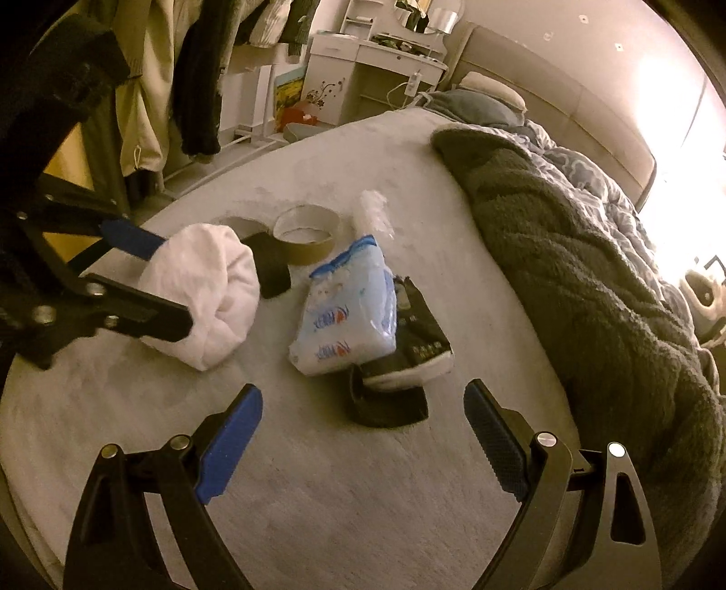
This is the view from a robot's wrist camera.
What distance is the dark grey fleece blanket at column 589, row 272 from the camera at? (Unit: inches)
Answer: 8.2 in
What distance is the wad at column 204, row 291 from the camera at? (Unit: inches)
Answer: 4.5 in
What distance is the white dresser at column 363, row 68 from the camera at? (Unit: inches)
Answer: 46.9 in
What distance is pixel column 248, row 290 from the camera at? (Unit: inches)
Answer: 5.3 in
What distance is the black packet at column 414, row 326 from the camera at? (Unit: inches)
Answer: 6.0 in
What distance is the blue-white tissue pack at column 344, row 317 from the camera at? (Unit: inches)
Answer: 5.1 in
